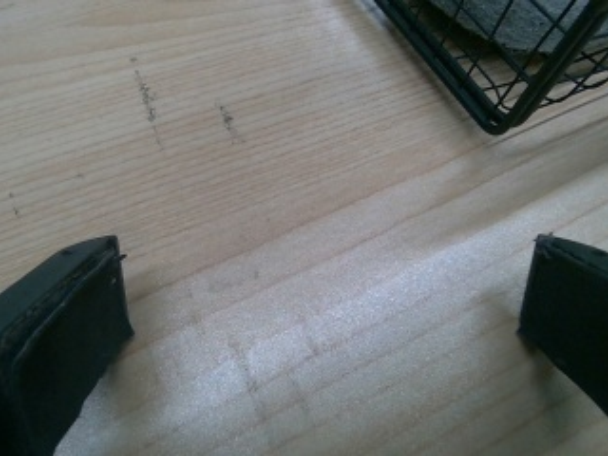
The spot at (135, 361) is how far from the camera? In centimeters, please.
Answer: 9.3
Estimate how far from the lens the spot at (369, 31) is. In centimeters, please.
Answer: 14.6
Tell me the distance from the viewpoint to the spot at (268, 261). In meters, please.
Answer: 0.106
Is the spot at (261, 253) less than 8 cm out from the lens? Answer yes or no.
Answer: No
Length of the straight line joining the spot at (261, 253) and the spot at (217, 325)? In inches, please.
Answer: 0.8
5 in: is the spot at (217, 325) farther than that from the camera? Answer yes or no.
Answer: No
